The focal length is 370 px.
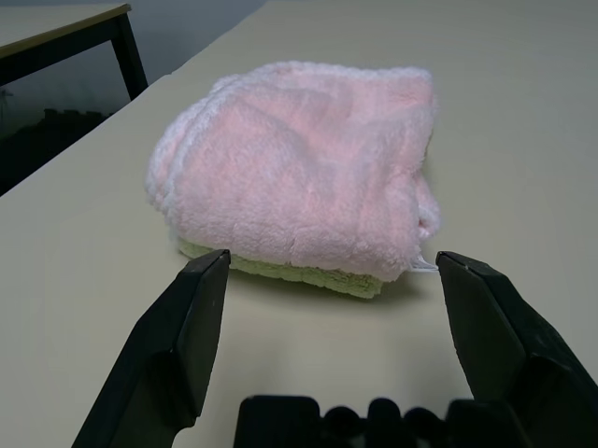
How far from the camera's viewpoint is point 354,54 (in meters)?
0.549

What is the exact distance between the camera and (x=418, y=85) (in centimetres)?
22.2

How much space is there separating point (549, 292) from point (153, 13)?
5.189 feet

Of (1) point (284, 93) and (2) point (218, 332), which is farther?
(1) point (284, 93)

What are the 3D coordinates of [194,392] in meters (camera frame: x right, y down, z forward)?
(-0.023, 0.038, 0.084)

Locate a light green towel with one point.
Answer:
(289,273)

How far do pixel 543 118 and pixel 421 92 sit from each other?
21.9 cm

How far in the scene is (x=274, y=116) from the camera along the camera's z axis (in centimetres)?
19.1

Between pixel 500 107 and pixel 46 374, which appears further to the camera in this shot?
pixel 500 107

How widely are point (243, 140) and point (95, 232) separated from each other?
0.150 meters

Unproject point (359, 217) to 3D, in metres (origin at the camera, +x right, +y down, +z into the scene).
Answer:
(0.026, -0.004, 0.151)

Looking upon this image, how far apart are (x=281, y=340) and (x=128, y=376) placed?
12.1 centimetres

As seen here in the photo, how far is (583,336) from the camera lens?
0.587 ft

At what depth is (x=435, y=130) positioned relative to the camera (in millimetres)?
351

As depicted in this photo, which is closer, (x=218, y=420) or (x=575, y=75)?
(x=218, y=420)

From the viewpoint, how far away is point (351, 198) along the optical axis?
15.5 centimetres

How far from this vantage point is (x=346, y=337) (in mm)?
184

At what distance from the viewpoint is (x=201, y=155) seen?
0.549ft
